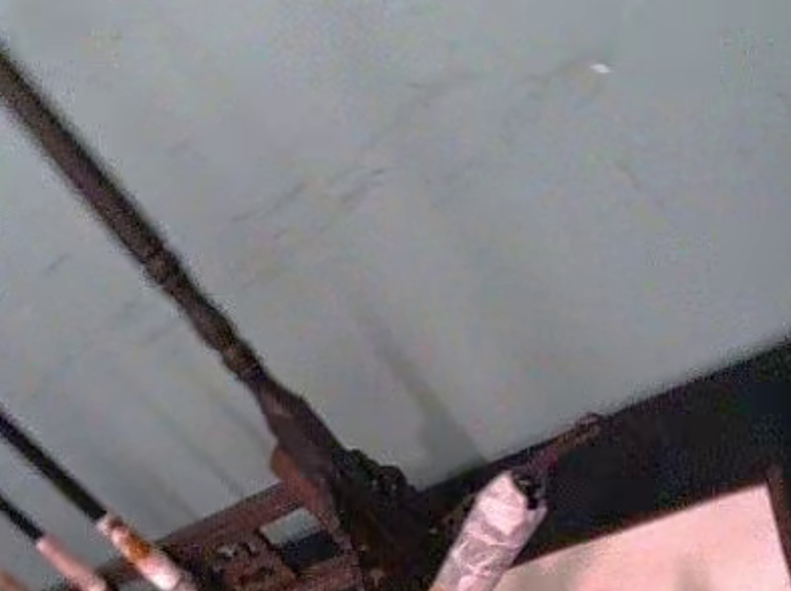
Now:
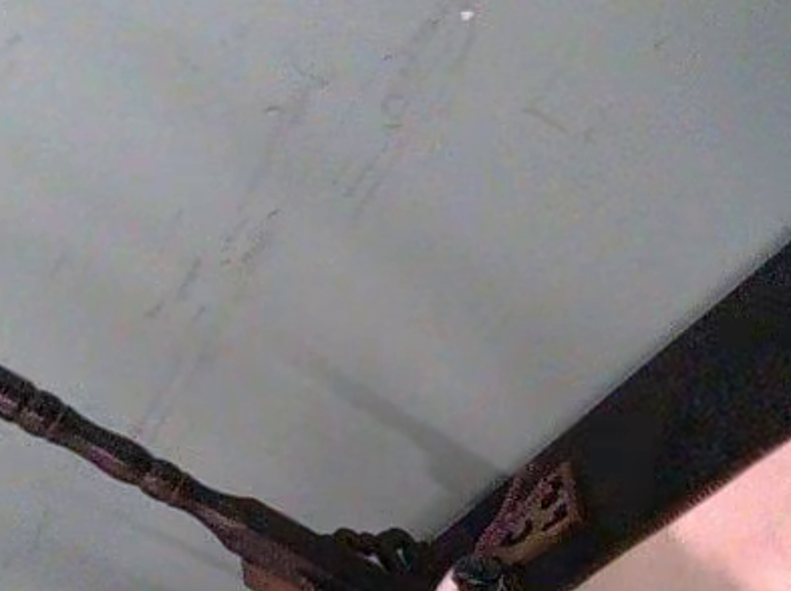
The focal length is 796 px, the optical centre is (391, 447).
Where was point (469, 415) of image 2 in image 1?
[474, 398]
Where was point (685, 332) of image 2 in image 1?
[676, 388]
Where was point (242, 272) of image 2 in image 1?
[333, 210]
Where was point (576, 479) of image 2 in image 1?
[552, 476]
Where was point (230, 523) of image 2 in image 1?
[281, 411]
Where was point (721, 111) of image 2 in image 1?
[768, 219]
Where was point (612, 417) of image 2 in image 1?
[594, 438]
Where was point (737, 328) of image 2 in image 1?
[720, 397]
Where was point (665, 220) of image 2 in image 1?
[693, 290]
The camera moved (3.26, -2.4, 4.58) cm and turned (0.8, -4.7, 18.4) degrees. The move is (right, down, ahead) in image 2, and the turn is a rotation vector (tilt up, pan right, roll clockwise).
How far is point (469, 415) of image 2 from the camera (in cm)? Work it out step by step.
Match in image 1: (474, 398)
Lens distortion: small
Without the rotation = (474, 398) rotated by (-0.8, 4.7, -18.4) degrees = (521, 374)
Parallax in x = 521 − 469 = 52 px
Pixels from centre = 521 − 391 = 130 px
Depth = (focal length × move right − pixels from centre × move ahead) ÷ parallax = (796 × 3.26 − 130 × 4.58) ÷ 52 = (2594.96 − 595.4) ÷ 52 = 1999.56 ÷ 52 = 38.5 cm
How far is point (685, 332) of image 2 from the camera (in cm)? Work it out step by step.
Match in image 1: (676, 388)
Lens distortion: small
Without the rotation = (676, 388) rotated by (-0.8, 4.7, -18.4) degrees = (717, 297)
Parallax in y = 297 − 332 = -35 px
Pixels from centre = 297 − 447 = -150 px
Depth = (focal length × move down − pixels from centre × move ahead) ÷ parallax = (796 × (-2.4) − (-150) × 4.58) ÷ (-35) = (-1910.4 − (-687)) ÷ (-35) = -1223.4 ÷ (-35) = 35.0 cm
